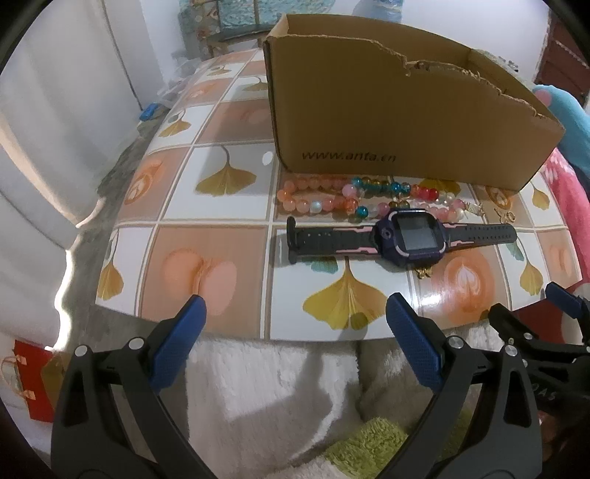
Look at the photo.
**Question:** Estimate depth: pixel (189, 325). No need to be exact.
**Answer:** approx. 0.09 m

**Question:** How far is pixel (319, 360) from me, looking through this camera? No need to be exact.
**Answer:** approx. 0.11 m

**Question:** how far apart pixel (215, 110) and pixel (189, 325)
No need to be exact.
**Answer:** approx. 0.26 m

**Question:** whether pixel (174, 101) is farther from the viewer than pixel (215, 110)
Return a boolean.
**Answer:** true

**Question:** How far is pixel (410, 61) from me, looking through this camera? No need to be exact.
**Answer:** approx. 0.09 m

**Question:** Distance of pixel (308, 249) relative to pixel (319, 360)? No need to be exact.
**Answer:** approx. 0.07 m

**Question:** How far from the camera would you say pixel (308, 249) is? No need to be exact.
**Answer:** approx. 0.15 m

